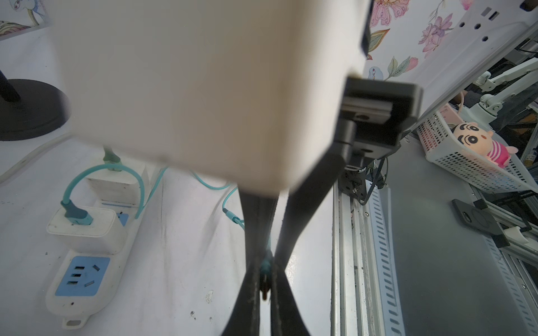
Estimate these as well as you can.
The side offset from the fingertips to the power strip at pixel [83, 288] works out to 185 mm to the left.
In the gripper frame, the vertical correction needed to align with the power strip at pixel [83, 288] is 104 mm down.
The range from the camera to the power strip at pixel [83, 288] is 190 mm.
